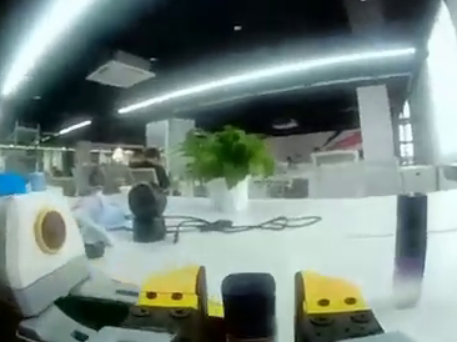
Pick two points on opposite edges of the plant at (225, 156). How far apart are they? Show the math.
Physical size ≈ 28.8 cm
Edges: (188, 161), (268, 152)
Size in pixels = √((268 − 188)² + (161 − 152)²) = 81 px
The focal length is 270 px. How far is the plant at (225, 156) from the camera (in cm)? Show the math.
Depth = focal length × physical size ÷ size in pixels = 270 × 28.8 ÷ 81 = 96.0 cm
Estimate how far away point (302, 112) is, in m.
5.15
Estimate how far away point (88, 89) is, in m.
3.94
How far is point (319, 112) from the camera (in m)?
5.12
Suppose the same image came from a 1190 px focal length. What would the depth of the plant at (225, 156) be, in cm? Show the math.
Depth = focal length × physical size ÷ size in pixels = 1190 × 28.8 ÷ 81 = 423.1 cm
